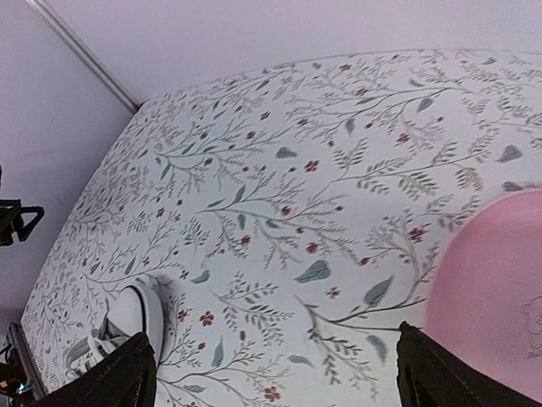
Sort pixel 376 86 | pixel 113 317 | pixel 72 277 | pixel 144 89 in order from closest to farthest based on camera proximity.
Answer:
pixel 113 317, pixel 376 86, pixel 72 277, pixel 144 89

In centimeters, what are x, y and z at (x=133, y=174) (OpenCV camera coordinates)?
(-27.4, -5.5, 52.5)

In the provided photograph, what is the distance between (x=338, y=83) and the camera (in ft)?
1.26

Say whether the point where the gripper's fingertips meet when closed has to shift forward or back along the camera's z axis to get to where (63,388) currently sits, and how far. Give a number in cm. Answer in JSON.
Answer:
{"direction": "back", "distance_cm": 4.1}

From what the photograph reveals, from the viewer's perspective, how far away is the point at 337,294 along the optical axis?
0.756 feet

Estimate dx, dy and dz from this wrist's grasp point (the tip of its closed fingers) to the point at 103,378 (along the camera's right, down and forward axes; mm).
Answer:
(-49, -3, -32)

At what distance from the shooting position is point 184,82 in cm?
63.5

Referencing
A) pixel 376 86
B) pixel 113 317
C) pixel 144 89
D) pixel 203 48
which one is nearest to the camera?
pixel 113 317

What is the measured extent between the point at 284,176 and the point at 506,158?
9.53 inches

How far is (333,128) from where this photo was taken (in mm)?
338

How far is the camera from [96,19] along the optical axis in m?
0.51

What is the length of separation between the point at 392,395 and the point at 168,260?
292 mm

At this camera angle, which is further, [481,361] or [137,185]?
[137,185]

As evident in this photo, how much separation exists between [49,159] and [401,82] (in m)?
0.81

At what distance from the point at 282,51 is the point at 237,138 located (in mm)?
192

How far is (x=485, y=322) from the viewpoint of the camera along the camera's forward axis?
15.6cm

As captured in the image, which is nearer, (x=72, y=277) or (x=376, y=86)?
(x=376, y=86)

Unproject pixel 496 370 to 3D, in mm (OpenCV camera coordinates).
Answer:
(156, 116, 134)

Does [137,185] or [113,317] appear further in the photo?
[137,185]

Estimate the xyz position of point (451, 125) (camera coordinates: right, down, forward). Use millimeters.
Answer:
(193, -82, 262)

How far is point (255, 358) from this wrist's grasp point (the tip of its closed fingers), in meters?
0.16

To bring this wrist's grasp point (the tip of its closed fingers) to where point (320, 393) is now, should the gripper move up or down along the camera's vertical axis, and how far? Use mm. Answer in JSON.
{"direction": "down", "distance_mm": 97}

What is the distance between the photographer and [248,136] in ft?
1.34

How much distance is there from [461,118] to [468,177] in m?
0.08

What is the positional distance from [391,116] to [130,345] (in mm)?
327

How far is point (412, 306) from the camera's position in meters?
0.20

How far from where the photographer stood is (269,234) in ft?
0.98
